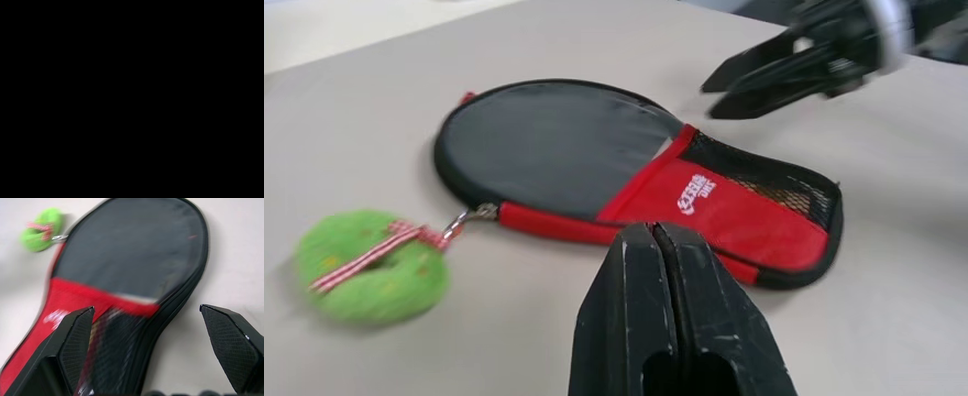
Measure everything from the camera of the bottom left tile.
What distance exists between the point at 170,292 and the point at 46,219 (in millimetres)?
233

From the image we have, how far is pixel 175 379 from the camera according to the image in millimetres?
123

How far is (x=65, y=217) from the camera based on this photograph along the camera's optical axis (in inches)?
10.23

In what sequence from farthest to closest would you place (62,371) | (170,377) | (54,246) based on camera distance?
(54,246)
(170,377)
(62,371)

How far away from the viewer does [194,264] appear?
0.529ft

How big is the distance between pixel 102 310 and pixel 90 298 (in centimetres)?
2.1

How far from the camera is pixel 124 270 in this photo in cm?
17.8

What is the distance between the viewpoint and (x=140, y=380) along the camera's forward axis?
0.126m

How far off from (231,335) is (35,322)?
0.192 metres

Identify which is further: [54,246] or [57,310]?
[54,246]

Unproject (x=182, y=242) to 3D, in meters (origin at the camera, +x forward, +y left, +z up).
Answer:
(0.177, -0.058, 0.060)

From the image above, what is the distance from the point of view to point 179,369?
0.409 feet

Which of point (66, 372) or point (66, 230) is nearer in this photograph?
point (66, 372)

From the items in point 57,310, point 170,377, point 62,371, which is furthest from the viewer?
point 57,310

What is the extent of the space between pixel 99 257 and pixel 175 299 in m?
0.106

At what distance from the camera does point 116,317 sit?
14.2 centimetres

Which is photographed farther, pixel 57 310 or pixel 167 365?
pixel 57 310

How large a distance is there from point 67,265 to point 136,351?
0.140m

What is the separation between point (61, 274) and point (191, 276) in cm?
14.9

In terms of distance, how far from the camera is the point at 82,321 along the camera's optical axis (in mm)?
82

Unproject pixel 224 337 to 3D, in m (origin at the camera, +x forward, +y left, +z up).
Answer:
(0.078, -0.046, -0.020)

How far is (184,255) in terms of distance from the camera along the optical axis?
16.9cm

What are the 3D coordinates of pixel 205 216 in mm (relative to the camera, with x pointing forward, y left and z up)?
(190, -90, 95)
